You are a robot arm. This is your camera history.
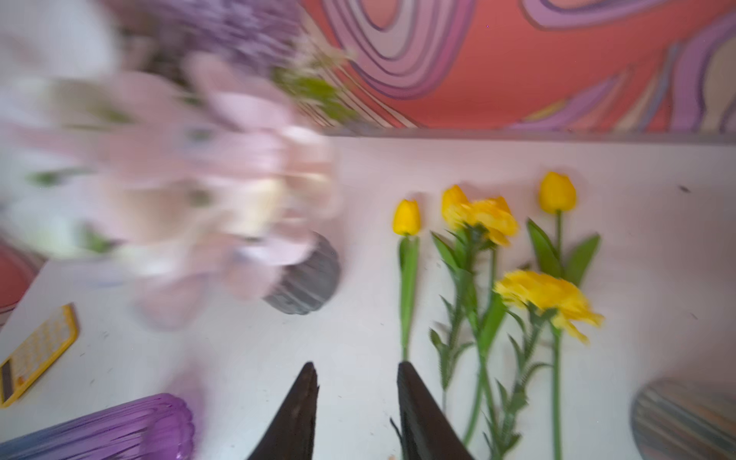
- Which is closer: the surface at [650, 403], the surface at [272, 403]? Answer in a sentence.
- Checking the surface at [650, 403] against the surface at [272, 403], the one with less depth is the surface at [650, 403].
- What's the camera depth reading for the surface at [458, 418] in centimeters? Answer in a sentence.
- From the look of it, the surface at [458, 418] is 25.6 cm from the camera.
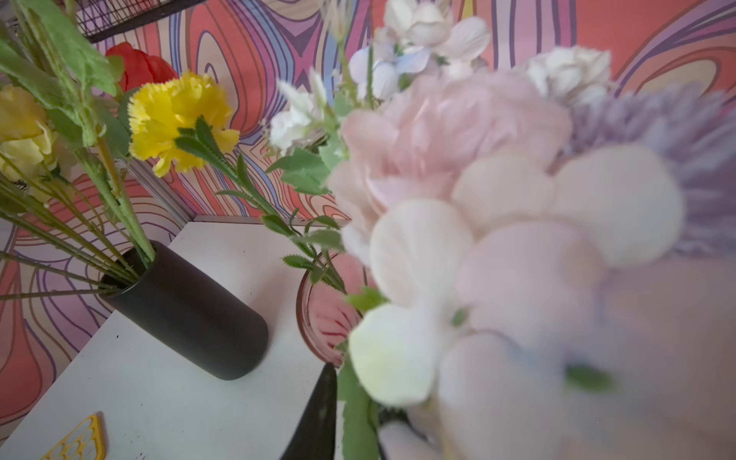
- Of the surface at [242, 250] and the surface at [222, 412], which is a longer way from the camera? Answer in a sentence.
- Comparing the surface at [222, 412] and the surface at [242, 250], the more distant object is the surface at [242, 250].
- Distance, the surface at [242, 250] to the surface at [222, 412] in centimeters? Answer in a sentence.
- The distance of the surface at [242, 250] from the surface at [222, 412] is about 30.1 cm.
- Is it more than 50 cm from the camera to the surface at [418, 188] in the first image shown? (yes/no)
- no
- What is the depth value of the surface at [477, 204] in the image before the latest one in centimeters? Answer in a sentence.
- The camera sees the surface at [477, 204] in the image before the latest one at a depth of 26.4 cm.
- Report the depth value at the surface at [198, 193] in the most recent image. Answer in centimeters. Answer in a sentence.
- Relative to the camera, the surface at [198, 193] in the most recent image sits at a depth of 67.4 cm.
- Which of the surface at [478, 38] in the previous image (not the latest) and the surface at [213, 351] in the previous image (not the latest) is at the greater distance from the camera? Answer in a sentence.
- Of the surface at [478, 38] in the previous image (not the latest) and the surface at [213, 351] in the previous image (not the latest), the one sitting further away is the surface at [213, 351] in the previous image (not the latest).
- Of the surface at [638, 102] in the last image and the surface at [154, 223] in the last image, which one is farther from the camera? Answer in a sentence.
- Given the surface at [154, 223] in the last image and the surface at [638, 102] in the last image, the farther one from the lens is the surface at [154, 223] in the last image.
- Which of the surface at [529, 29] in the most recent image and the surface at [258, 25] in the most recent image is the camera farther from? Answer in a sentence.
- Between the surface at [529, 29] in the most recent image and the surface at [258, 25] in the most recent image, the greater distance from the camera belongs to the surface at [258, 25] in the most recent image.
